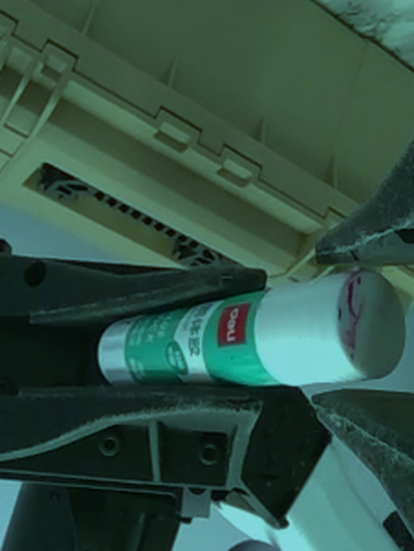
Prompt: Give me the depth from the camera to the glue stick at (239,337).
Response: ~13.9 cm

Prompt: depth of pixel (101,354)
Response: ~18.0 cm

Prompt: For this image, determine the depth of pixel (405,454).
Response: ~9.4 cm

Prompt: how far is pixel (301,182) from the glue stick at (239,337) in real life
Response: ~38.4 cm

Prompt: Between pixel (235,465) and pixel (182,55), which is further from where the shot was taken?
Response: Pixel (182,55)

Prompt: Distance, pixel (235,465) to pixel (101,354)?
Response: ~5.9 cm

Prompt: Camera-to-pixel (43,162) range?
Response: ~49.6 cm

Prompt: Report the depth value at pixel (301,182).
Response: ~51.0 cm

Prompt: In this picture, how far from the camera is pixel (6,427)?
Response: ~19.9 cm

